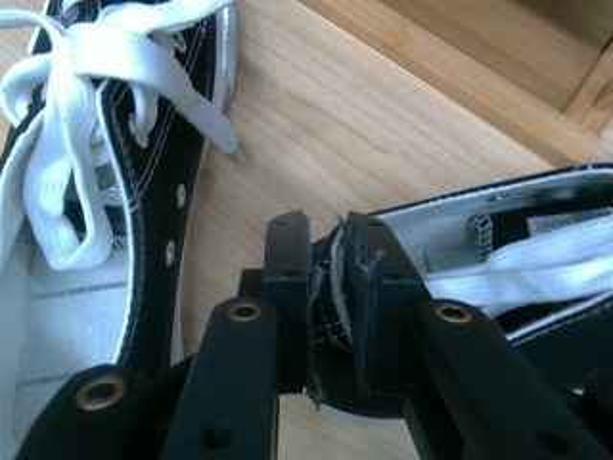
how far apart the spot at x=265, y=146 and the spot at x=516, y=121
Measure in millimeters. Close to 123 millimeters.
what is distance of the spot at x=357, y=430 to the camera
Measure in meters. 0.161 meters, roughly.
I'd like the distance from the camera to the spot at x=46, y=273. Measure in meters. About 0.156 meters.
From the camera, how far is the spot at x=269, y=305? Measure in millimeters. I'd say 74 millimeters.
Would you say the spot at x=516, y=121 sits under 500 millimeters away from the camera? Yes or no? yes
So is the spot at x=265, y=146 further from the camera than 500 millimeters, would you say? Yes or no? no
